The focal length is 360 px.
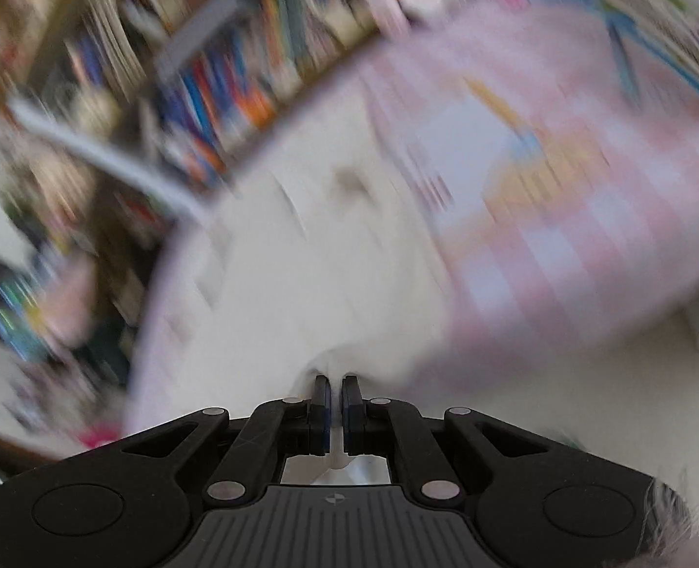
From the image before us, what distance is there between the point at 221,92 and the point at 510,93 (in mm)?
637

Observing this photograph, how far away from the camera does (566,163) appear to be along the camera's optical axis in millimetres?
229

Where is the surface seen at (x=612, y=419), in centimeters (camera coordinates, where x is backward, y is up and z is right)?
(-14.8, -7.1, 14.3)

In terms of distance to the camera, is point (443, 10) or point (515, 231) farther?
point (443, 10)

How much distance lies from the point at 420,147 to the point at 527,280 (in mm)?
199

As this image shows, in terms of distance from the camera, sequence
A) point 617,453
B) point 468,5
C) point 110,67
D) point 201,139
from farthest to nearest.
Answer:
point 201,139 > point 110,67 > point 468,5 > point 617,453

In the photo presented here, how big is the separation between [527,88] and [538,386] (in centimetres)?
27.2

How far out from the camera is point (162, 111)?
702 millimetres

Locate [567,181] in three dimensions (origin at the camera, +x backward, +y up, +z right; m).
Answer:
(-0.223, 0.075, 0.160)

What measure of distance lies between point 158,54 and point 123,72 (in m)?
0.08

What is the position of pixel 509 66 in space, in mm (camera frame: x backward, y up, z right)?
(-310, 233, 173)

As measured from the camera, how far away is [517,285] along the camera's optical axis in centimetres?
22.5

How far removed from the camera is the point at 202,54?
614mm

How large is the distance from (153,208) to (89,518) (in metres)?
1.00

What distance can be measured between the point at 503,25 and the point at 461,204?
0.952ft

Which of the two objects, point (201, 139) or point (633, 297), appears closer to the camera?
point (633, 297)

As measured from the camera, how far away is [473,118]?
319mm

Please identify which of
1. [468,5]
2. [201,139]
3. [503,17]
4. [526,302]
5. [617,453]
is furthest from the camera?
[201,139]

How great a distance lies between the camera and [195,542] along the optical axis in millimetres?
40

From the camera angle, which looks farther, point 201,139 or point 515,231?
point 201,139

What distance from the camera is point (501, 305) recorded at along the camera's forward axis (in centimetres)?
22.7

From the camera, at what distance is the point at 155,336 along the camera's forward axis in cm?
70.2

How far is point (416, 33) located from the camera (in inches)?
19.18
